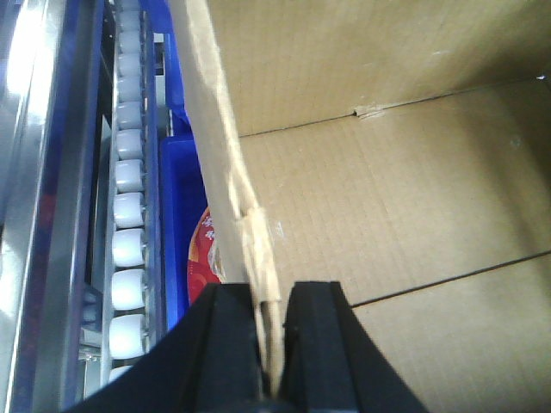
lens-to-surface at x=272, y=202 distance ... 322 mm.
the surface at x=461, y=186 distance from lens ... 337 mm.
the surface at x=36, y=244 camera depth ... 328 mm.
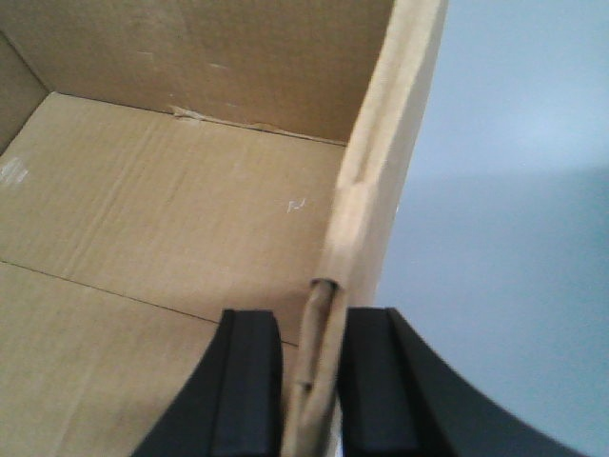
lens-to-surface at x=29, y=283 distance ... 313 mm.
the surface at x=81, y=93 distance from lens ... 380 mm.
the surface at x=152, y=230 camera depth ... 321 mm.
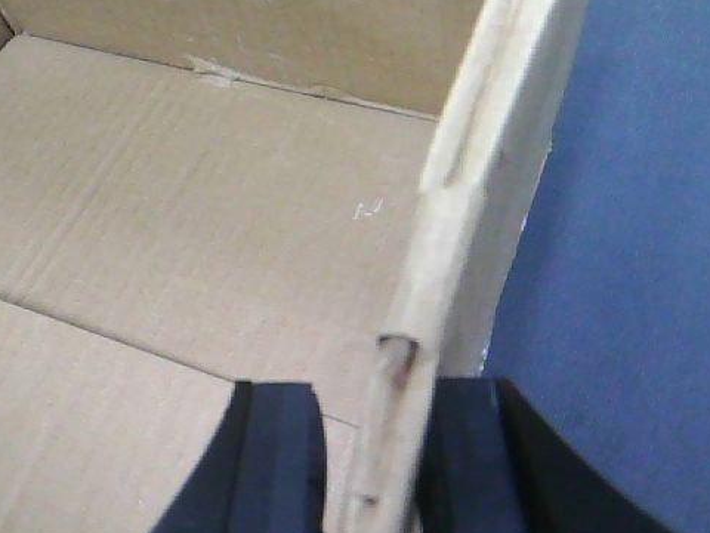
lens-to-surface at x=277, y=322 distance ... 314 mm.
the surface at x=299, y=394 distance from lens ... 103 mm.
the surface at x=39, y=350 camera depth ... 324 mm.
